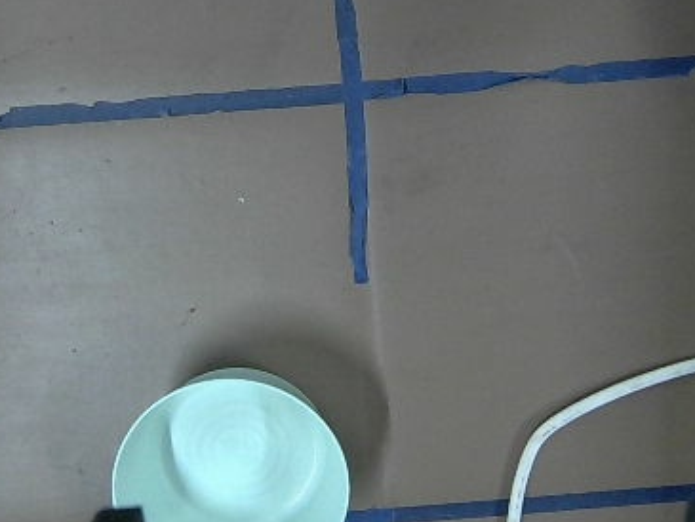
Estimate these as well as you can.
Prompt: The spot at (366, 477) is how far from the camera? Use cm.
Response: Maybe 50.0cm.

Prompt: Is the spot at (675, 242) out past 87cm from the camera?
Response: No.

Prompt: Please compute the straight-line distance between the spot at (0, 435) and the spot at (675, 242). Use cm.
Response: Straight line: 37.9cm.

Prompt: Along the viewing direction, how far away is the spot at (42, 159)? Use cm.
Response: 45.0cm from the camera.

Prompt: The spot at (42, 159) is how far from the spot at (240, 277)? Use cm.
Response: The distance is about 11.8cm.

